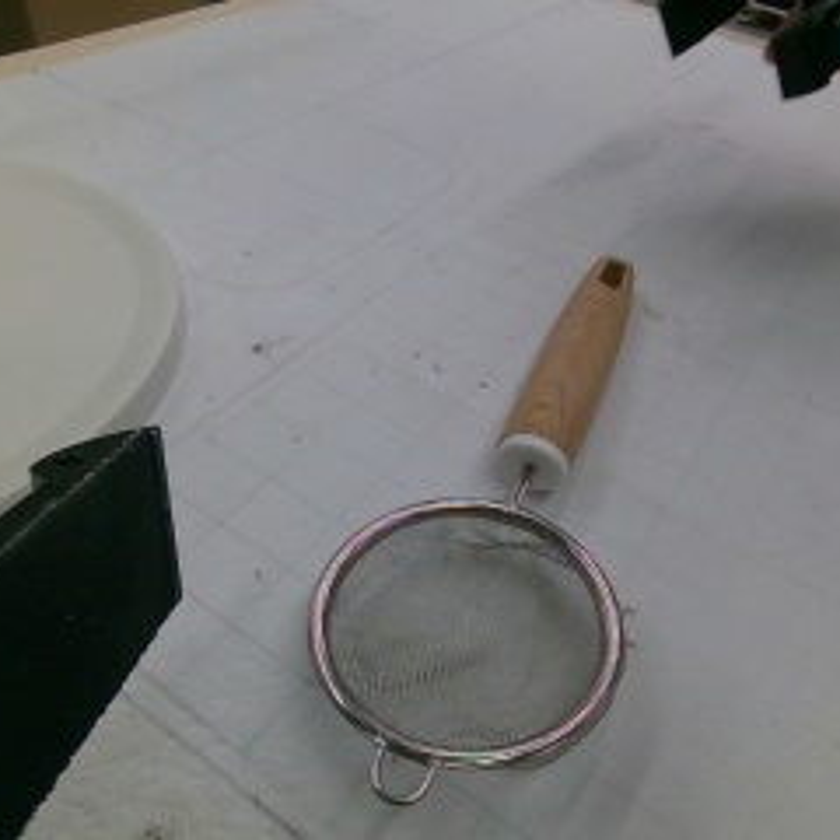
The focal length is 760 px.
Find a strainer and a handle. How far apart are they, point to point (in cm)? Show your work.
Strainer: pixel (463, 638), depth ≈ 18.4 cm
Handle: pixel (561, 393), depth ≈ 22.7 cm
Difference in the image plane ≈ 6.7 cm
Depth difference = 22.7 - 18.4 = 4.3 cm
Distance = √(difference in the image plane² + depth difference²) = √(6.7² + 4.3²) = 8.0 cm
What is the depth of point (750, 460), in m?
0.243
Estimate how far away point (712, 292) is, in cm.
31.5
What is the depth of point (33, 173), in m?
0.295
